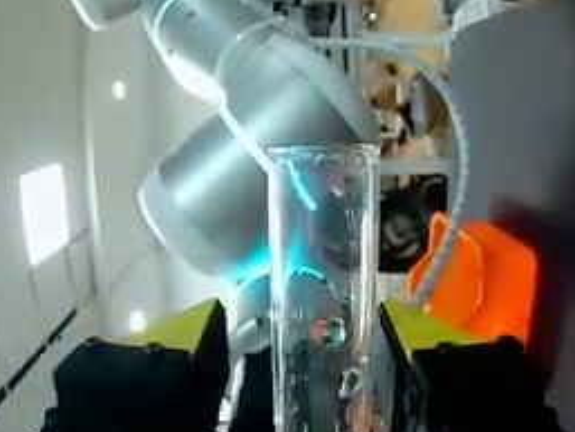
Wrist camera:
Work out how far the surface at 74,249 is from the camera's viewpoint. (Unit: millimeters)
about 3561 millimeters

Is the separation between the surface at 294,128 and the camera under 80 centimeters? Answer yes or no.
yes

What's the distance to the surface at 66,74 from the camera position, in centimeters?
about 328.2 centimeters

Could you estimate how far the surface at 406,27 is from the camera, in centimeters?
about 333.8 centimeters

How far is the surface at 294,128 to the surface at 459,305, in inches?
about 12.9 inches

